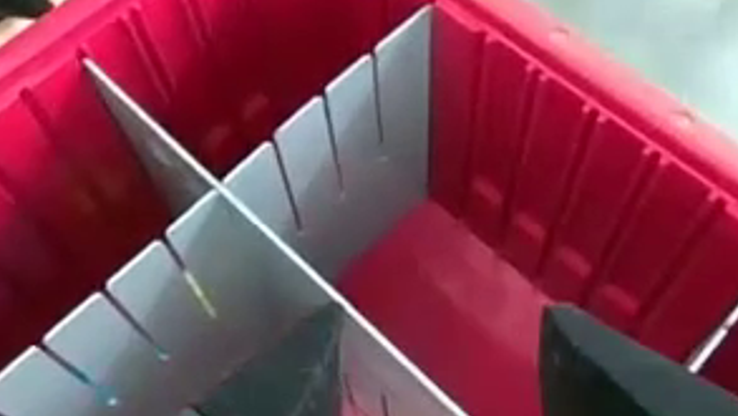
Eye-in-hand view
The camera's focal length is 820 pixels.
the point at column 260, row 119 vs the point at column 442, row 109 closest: the point at column 442, row 109
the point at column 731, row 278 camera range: 320 mm
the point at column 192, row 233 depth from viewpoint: 339 mm
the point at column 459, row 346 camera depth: 477 mm
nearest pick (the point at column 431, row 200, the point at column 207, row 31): the point at column 207, row 31
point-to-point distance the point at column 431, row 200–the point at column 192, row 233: 209 mm
